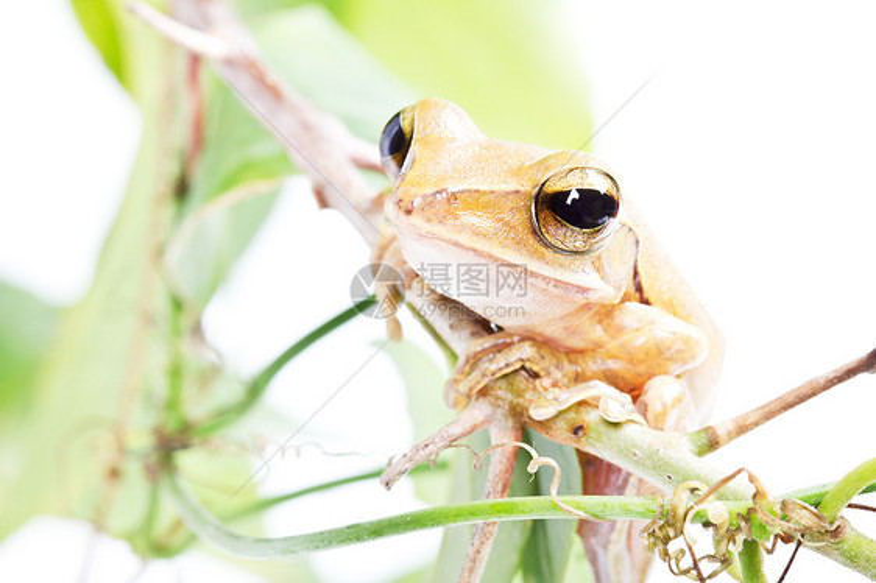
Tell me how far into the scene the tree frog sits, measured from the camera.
~4.8 in

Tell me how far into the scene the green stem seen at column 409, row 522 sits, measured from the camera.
~4.2 in

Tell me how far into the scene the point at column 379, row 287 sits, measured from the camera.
~5.4 in

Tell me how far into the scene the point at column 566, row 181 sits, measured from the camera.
~4.6 in

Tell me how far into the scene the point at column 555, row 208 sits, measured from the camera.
~4.6 in

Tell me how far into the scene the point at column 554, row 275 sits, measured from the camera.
~4.8 in

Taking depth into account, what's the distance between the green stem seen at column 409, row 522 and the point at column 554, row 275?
~1.1 in

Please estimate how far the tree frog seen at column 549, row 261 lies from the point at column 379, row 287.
~0.8 in

